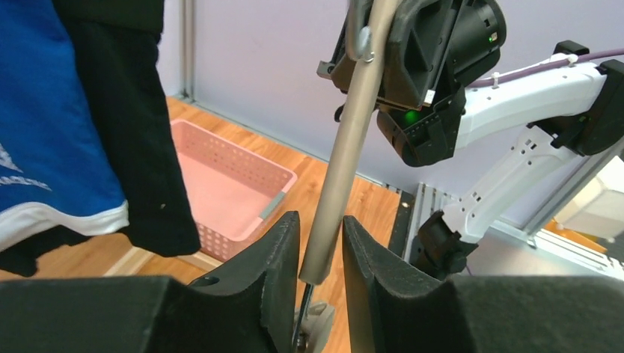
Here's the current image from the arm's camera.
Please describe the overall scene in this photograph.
A camera mounted near a pair of dark gripper fingers looks over a wooden surface holding a pink plastic container. Blue and black fabric hangs at the left, while a pale rod runs down the middle. A black and white robotic arm reaches in from the right in front of a pale wall.

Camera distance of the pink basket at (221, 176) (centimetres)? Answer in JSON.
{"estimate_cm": 70.6}

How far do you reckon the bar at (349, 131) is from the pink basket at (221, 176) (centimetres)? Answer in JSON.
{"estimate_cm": 61.5}

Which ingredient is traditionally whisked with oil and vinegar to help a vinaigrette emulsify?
Mustard

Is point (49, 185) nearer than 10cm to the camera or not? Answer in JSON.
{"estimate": false}

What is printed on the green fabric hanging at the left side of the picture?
The fabric is blue and black, not green; it bears white markings.

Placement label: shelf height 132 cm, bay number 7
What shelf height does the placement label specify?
132 cm

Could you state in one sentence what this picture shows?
The picture shows a robotic workspace with hanging fabric, a pale rod, a pink container and a black and white robotic arm.

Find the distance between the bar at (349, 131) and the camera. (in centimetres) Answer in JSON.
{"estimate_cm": 12.8}

